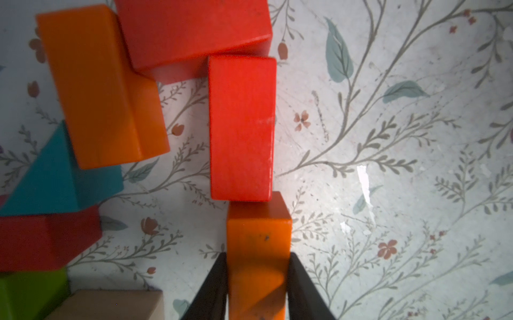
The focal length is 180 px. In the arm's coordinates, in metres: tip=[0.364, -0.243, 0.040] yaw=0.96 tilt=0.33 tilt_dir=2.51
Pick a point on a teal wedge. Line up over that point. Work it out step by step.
Teal wedge: at (55, 177)
Going straight down, the gripper lands at: (256, 261)
Offset right in the image ~ -0.090 m
Offset up in the image ~ 0.045 m
Image right, in the arm's axes = (cos(yaw), sin(yaw)) = (cos(0.96), sin(0.96)) = (0.574, 0.819)
Image up, in the arm's axes = (-sin(yaw), cos(yaw)) = (-0.819, 0.574)
Move = offset right * image right + offset up * image up = -0.090 * (0.574, 0.819) + 0.045 * (-0.819, 0.574) = (-0.089, -0.048) m
Goal = tip + move = (0.364, -0.243) + (-0.089, -0.048) = (0.275, -0.291) m
Length of the move = sqrt((-0.089)**2 + (-0.048)**2) = 0.101 m
Already lined up (within 0.02 m)? 0.101 >= 0.02, so no
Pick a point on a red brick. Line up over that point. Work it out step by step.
Red brick: at (241, 127)
Going straight down, the gripper lands at: (256, 261)
Offset right in the image ~ -0.007 m
Offset up in the image ~ 0.066 m
Image right, in the arm's axes = (cos(yaw), sin(yaw)) = (cos(0.96), sin(0.96)) = (0.574, 0.819)
Image up, in the arm's axes = (-sin(yaw), cos(yaw)) = (-0.819, 0.574)
Move = offset right * image right + offset up * image up = -0.007 * (0.574, 0.819) + 0.066 * (-0.819, 0.574) = (-0.058, 0.032) m
Goal = tip + move = (0.364, -0.243) + (-0.058, 0.032) = (0.306, -0.211) m
Length of the move = sqrt((-0.058)**2 + 0.032**2) = 0.066 m
Already lined up (within 0.02 m)? 0.066 >= 0.02, so no
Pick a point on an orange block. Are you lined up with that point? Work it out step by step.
Orange block: at (258, 235)
Going straight down, the gripper lands at: (256, 261)
Offset right in the image ~ 0.001 m
Offset up in the image ~ 0.021 m
Image right, in the arm's axes = (cos(yaw), sin(yaw)) = (cos(0.96), sin(0.96)) = (0.574, 0.819)
Image up, in the arm's axes = (-sin(yaw), cos(yaw)) = (-0.819, 0.574)
Move = offset right * image right + offset up * image up = 0.001 * (0.574, 0.819) + 0.021 * (-0.819, 0.574) = (-0.017, 0.013) m
Goal = tip + move = (0.364, -0.243) + (-0.017, 0.013) = (0.347, -0.230) m
Length of the move = sqrt((-0.017)**2 + 0.013**2) = 0.021 m
Lined up (within 0.02 m)? 0.021 >= 0.02, so no
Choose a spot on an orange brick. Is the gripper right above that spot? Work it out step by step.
Orange brick: at (103, 91)
Going straight down, the gripper lands at: (256, 261)
Offset right in the image ~ -0.064 m
Offset up in the image ~ 0.080 m
Image right, in the arm's axes = (cos(yaw), sin(yaw)) = (cos(0.96), sin(0.96)) = (0.574, 0.819)
Image up, in the arm's axes = (-sin(yaw), cos(yaw)) = (-0.819, 0.574)
Move = offset right * image right + offset up * image up = -0.064 * (0.574, 0.819) + 0.080 * (-0.819, 0.574) = (-0.102, -0.006) m
Goal = tip + move = (0.364, -0.243) + (-0.102, -0.006) = (0.262, -0.249) m
Length of the move = sqrt((-0.102)**2 + (-0.006)**2) = 0.102 m
Lined up (within 0.02 m)? 0.102 >= 0.02, so no
